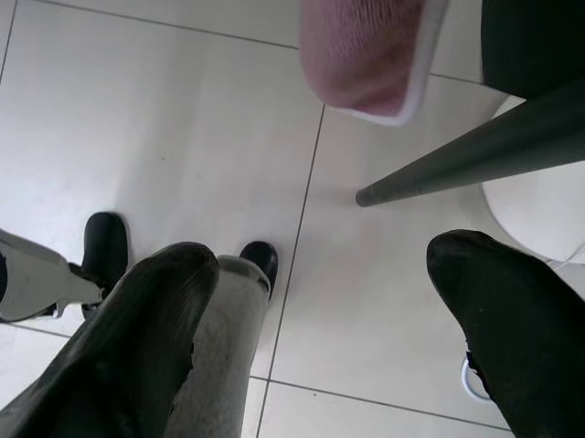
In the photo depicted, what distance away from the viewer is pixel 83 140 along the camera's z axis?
63.5cm

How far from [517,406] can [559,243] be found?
0.60 metres

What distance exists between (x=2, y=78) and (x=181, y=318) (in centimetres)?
78.4

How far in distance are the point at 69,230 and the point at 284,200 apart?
0.38 m

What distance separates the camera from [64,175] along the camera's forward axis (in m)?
0.64

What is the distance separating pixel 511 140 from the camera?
0.468 ft

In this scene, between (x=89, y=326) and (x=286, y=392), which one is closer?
(x=89, y=326)

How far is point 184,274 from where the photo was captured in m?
0.08

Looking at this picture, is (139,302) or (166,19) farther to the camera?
(166,19)

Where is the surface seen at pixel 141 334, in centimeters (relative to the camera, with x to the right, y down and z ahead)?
(-2.5, 2.1, 6.2)

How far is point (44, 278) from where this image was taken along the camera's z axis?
0.41 metres

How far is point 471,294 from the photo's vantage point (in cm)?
8.5

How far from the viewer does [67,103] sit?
636 millimetres

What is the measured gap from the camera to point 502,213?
552mm

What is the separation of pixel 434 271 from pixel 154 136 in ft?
2.01

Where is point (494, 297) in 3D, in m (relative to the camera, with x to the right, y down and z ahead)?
(0.043, 0.018, 0.077)

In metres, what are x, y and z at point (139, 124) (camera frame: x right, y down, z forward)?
(-0.262, -0.149, 0.631)

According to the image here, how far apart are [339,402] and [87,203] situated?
556 mm

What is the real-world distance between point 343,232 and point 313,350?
211mm

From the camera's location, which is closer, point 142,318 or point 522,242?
point 142,318

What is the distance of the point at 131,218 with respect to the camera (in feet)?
2.08
